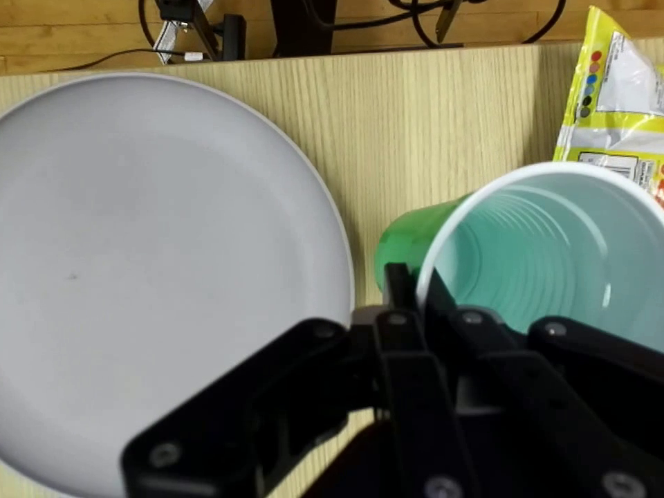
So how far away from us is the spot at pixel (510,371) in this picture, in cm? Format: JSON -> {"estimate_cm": 10.0}
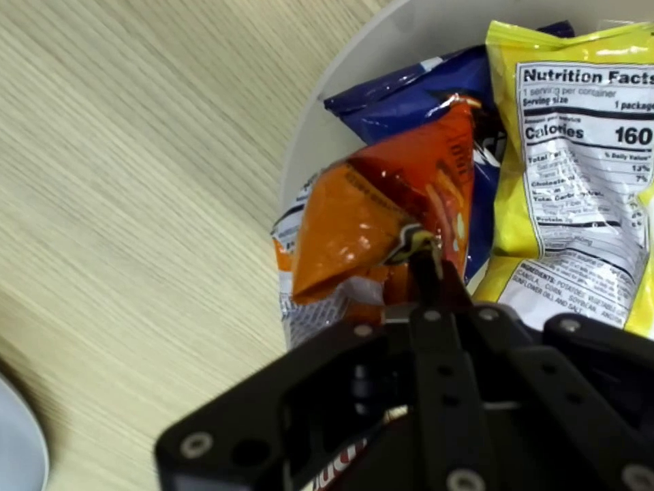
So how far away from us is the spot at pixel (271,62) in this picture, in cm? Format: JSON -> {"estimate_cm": 24.5}
